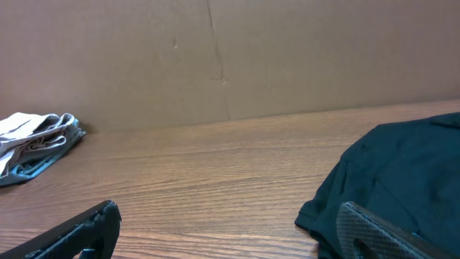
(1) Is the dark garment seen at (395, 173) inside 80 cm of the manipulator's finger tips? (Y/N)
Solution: Y
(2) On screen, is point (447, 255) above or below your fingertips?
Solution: below
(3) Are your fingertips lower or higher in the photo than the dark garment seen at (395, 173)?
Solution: lower
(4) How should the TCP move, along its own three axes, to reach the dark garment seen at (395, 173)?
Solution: right: 22.8 cm, then down: 11.6 cm, then forward: 19.1 cm
